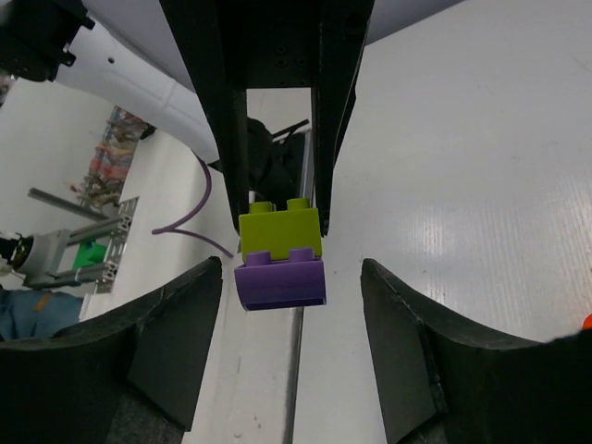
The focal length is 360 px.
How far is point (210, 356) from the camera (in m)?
0.560
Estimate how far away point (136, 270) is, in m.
0.774
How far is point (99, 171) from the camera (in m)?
2.065
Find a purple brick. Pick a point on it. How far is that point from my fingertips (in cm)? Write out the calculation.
Where the fingertips would meet: at (290, 265), depth ≈ 14.9 cm
Purple brick: at (280, 282), depth ≈ 12.9 cm
Ahead = object depth - fingertip depth = 12.9 - 14.9 = -2.0 cm
Right of the fingertips ≈ -0.3 cm
Down from the fingertips ≈ 0.4 cm
Straight-line distance = √(ahead² + right² + down²) = √((-2.0)² + (-0.3)² + 0.4²) = 2.1 cm
